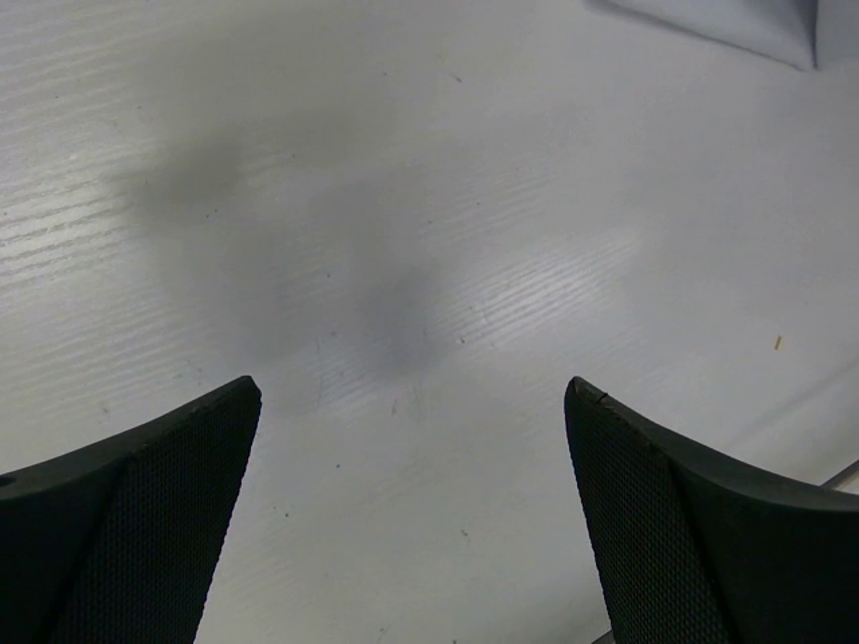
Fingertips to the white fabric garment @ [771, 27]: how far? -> Estimated at 306 millimeters.
